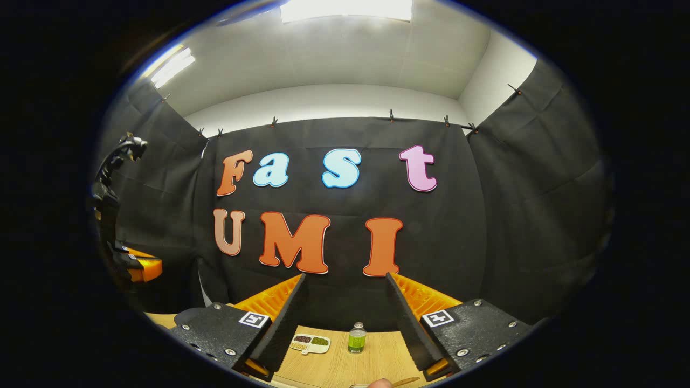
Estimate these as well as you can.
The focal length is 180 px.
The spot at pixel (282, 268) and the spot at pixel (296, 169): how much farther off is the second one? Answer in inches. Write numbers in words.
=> Five inches
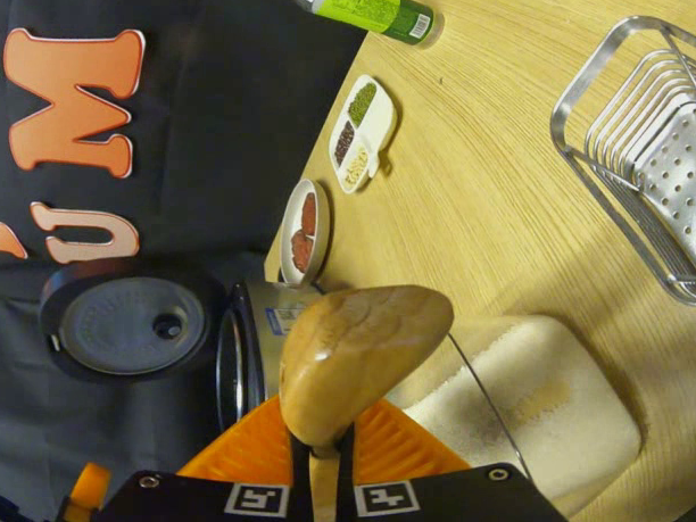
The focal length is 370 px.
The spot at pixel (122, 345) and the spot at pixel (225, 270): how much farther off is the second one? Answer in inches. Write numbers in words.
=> Twenty-five inches
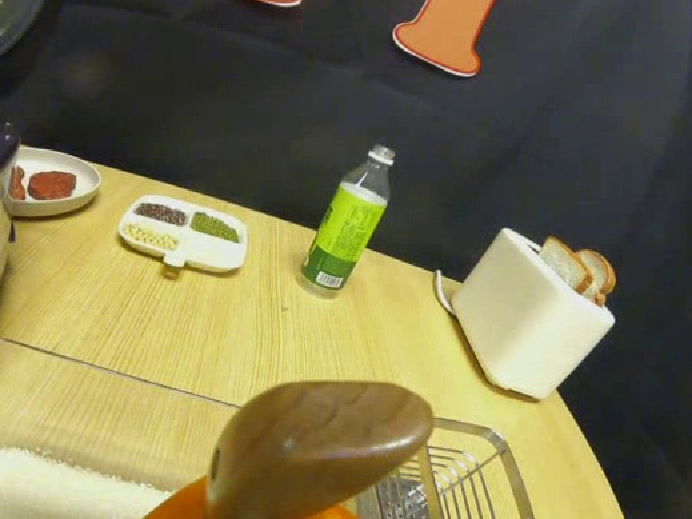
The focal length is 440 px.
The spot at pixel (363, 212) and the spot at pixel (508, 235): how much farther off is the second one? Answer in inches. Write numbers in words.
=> Four inches
